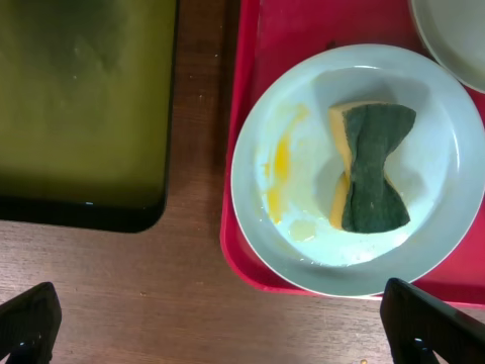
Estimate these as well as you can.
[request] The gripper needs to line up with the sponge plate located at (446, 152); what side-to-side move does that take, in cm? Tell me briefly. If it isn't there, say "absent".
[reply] 17.3 cm right, roughly.
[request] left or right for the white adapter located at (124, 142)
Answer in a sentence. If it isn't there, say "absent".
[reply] absent
